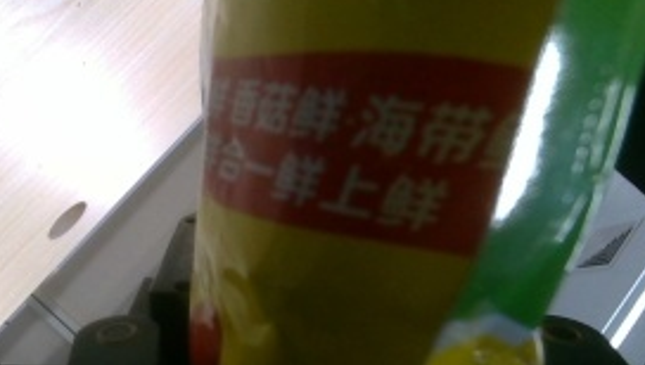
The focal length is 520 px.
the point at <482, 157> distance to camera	5 cm
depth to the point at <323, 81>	5 cm
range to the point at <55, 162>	40 cm
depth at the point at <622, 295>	278 cm
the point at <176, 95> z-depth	54 cm
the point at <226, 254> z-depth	6 cm
